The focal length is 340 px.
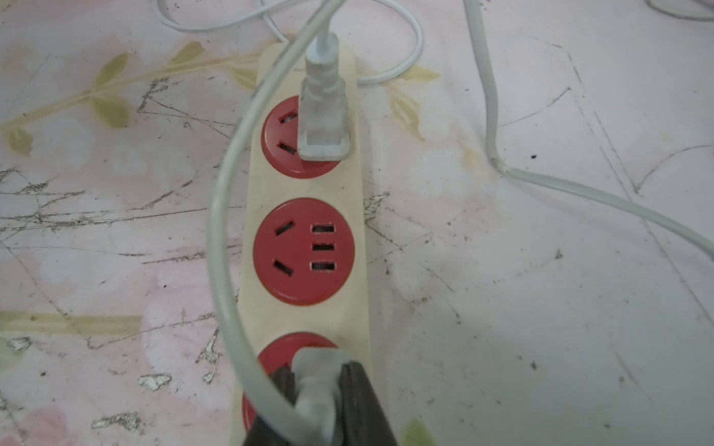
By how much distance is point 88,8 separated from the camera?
18.9cm

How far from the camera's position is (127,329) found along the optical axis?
0.140m

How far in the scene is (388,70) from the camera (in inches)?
7.22

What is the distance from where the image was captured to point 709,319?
0.161 m

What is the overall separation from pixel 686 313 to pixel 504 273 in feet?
0.230

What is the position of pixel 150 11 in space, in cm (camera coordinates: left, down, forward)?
(13.0, -12.4, 19.0)

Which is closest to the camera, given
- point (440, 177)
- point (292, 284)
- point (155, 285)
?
point (292, 284)

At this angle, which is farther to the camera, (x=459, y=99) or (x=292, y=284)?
(x=459, y=99)

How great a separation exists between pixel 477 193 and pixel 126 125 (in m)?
0.183

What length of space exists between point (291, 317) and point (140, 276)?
0.080m

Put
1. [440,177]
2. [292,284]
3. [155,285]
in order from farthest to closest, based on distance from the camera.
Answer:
[440,177]
[155,285]
[292,284]

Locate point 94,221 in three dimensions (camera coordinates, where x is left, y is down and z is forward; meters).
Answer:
(0.127, 0.000, 0.152)

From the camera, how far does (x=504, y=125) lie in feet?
0.595

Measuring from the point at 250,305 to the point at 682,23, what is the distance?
0.270 meters

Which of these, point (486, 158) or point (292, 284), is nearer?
point (292, 284)

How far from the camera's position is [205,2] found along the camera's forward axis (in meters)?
0.195

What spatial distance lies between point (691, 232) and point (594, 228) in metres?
0.035

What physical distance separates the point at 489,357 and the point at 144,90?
20.9 cm

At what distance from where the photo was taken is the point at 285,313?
0.120 metres

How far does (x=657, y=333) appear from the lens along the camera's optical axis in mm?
158

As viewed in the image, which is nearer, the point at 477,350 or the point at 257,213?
the point at 257,213

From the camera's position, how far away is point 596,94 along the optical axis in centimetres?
19.0

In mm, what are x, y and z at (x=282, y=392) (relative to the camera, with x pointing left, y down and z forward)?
(18, 37, 83)
